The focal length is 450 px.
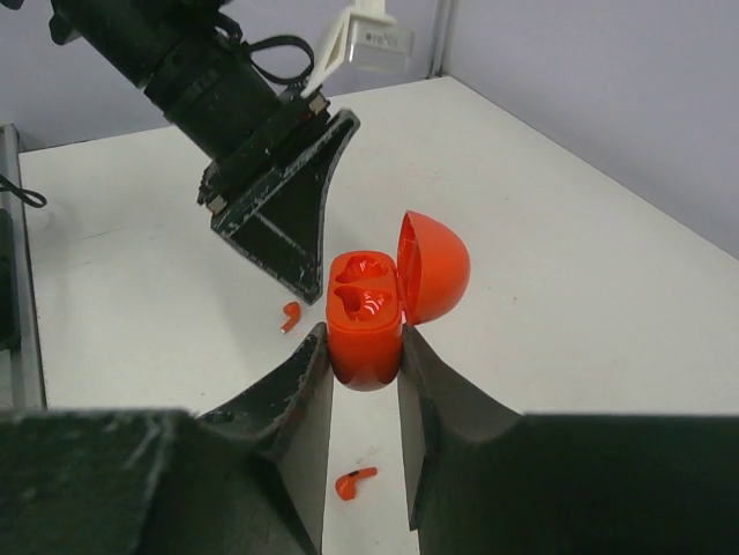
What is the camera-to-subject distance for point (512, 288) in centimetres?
46.5

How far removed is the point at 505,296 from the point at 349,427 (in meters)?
0.211

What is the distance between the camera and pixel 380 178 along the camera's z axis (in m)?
0.587

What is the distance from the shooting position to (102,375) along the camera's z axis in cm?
36.1

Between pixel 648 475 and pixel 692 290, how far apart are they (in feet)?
1.832

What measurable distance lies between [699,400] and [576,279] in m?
0.156

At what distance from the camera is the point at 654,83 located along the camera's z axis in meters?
0.566

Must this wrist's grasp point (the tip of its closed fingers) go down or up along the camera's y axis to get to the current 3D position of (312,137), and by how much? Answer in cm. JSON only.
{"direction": "up", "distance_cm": 9.8}

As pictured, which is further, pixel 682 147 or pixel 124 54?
pixel 682 147

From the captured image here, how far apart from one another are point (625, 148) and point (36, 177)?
2.518 feet

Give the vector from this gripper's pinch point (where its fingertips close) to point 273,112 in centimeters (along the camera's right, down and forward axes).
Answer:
(-5.5, -11.3, 10.6)

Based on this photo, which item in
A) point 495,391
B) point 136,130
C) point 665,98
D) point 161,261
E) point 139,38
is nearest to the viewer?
point 139,38

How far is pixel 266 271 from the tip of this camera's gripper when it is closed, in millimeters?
139

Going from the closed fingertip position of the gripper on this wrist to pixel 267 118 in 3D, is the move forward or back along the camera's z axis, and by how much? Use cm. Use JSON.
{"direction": "forward", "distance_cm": 10.4}

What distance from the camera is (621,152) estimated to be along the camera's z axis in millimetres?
632

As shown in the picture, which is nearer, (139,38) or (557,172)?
(139,38)

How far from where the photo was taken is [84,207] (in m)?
0.504

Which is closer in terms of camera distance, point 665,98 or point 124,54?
point 124,54

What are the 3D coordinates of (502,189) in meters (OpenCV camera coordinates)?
(0.173, -0.121, 0.591)

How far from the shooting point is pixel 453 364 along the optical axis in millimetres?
394

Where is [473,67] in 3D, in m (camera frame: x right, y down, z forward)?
(0.189, -0.391, 0.821)

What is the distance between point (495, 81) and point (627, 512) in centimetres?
86.6

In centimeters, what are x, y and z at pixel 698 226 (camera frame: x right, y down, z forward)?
(42.2, -7.0, 57.4)

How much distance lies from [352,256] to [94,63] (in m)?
0.676

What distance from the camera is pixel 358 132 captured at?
66.7 centimetres

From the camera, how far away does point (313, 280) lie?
28.8cm

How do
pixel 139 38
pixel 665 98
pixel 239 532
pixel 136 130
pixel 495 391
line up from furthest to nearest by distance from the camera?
1. pixel 136 130
2. pixel 665 98
3. pixel 495 391
4. pixel 139 38
5. pixel 239 532
